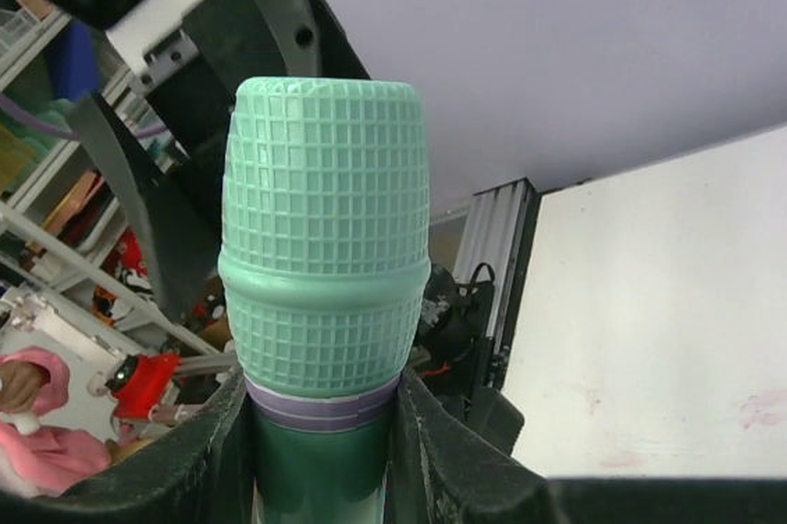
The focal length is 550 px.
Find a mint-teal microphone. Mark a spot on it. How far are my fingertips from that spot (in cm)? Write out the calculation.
Where the fingertips would meet: pixel (328, 374), depth ≈ 14.9 cm
Mint-teal microphone: pixel (324, 267), depth ≈ 9.8 cm
Ahead = object depth − fingertip depth = 9.8 − 14.9 = -5.1 cm
Right of the fingertips ≈ 0.1 cm
Down from the fingertips ≈ -2.6 cm
Total distance = √(ahead² + right² + down²) = √((-5.1)² + 0.1² + (-2.6)²) = 5.7 cm
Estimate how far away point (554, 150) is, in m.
0.761
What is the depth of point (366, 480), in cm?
12.4
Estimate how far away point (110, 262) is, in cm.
208.9
